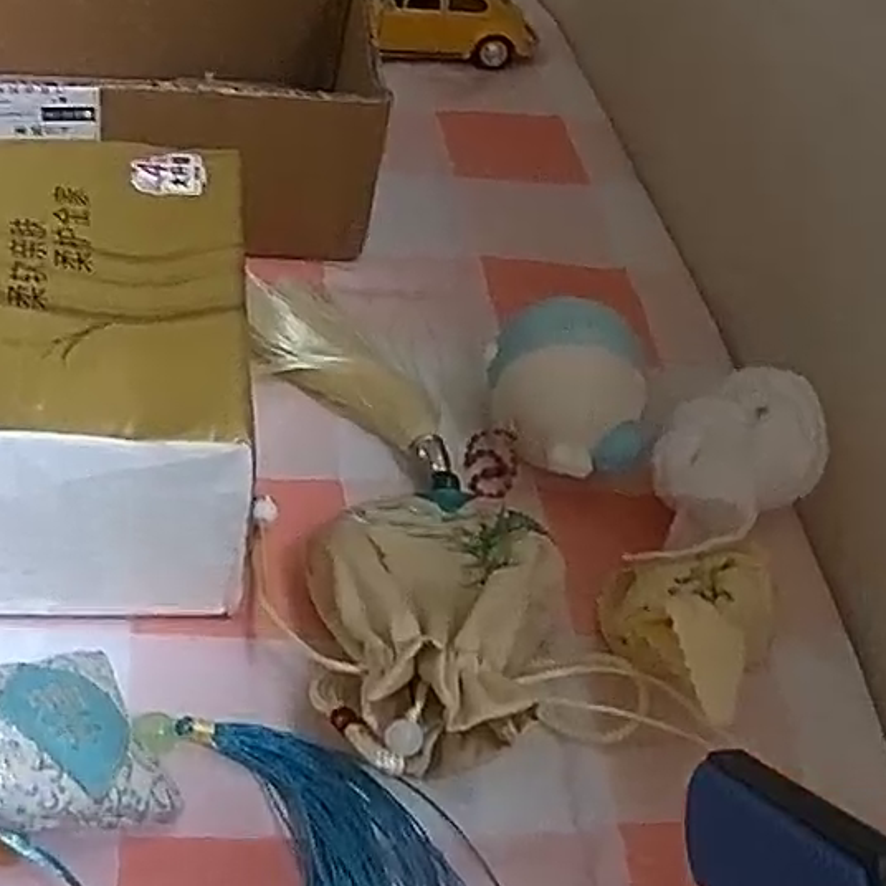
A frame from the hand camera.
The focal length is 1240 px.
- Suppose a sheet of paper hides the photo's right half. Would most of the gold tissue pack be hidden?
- no
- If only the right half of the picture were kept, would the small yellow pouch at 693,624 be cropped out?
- no
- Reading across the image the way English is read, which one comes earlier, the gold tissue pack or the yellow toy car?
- the gold tissue pack
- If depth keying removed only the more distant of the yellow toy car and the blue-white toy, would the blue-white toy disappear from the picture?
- no
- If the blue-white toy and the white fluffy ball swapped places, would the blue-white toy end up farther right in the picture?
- yes
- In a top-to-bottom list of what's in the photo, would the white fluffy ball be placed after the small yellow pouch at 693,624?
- no
